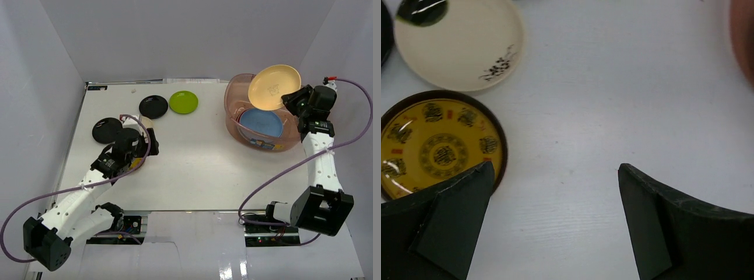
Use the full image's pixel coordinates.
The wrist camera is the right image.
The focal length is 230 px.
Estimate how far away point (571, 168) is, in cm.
31.5
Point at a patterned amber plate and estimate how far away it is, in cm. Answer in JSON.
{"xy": [439, 146], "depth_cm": 27.9}
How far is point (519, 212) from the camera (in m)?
0.295
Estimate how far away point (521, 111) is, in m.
0.308
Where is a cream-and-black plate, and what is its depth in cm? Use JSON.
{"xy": [460, 44], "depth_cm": 29.4}
